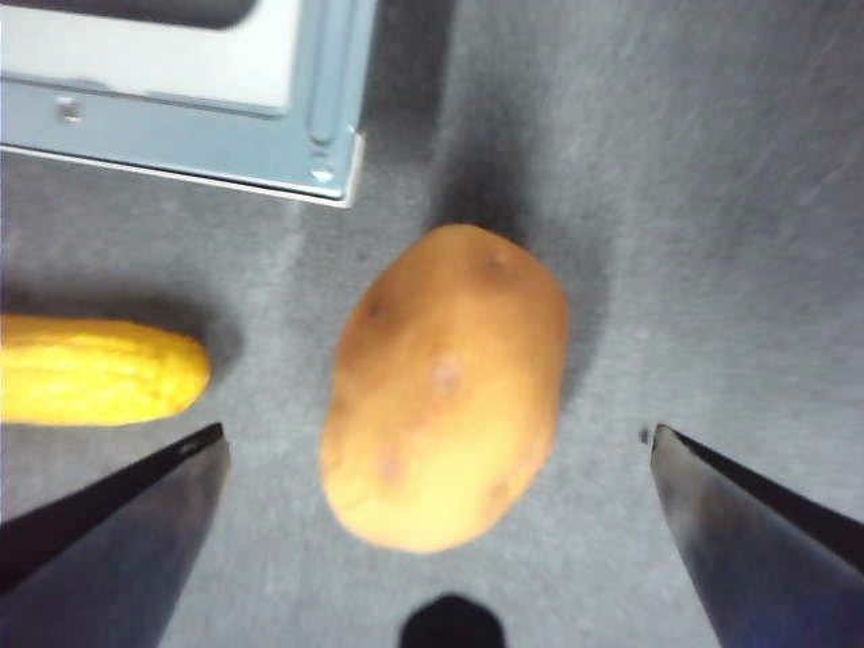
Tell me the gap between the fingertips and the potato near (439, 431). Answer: roughly 21 mm
